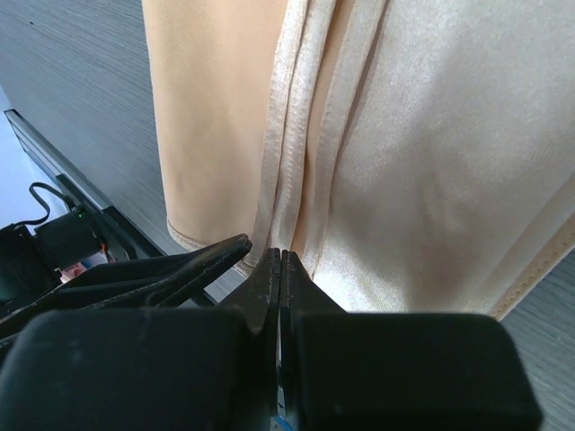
The range from the camera to the point at 506,189 is 3.3 inches.
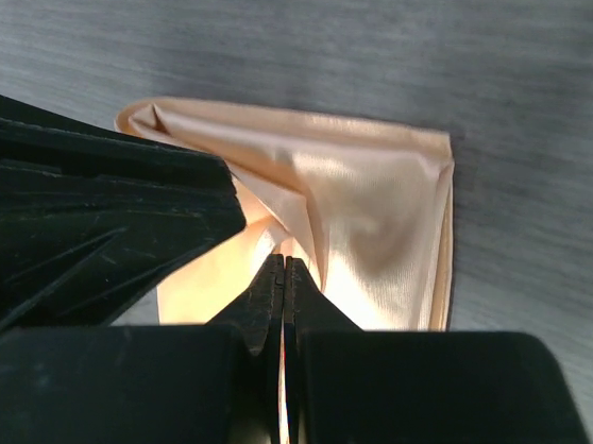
The range from the camera to the point at 273,191 is 6.1 inches.
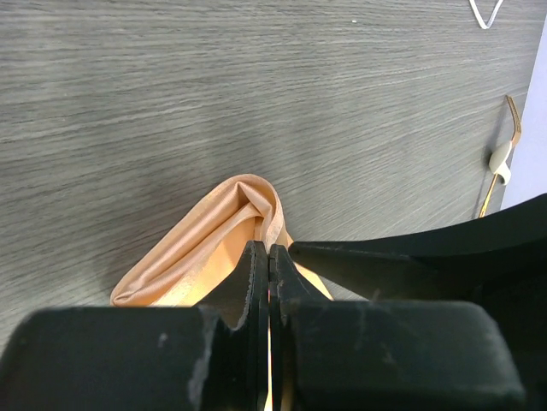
The range from the camera to the point at 38,135 is 4.8 inches.
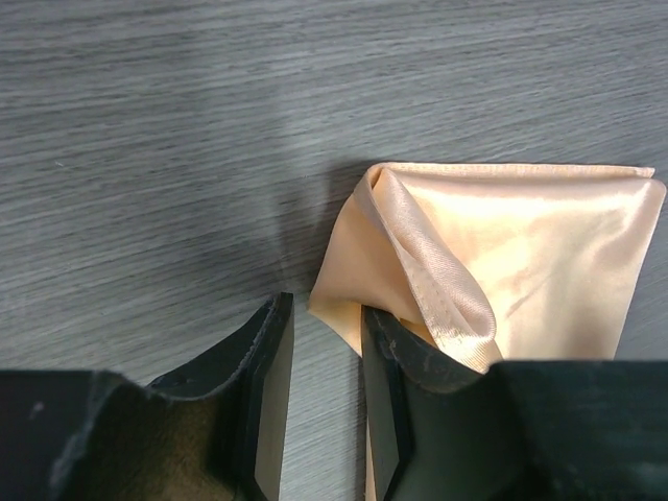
The range from the camera to the point at 193,150 is 5.0 inches.
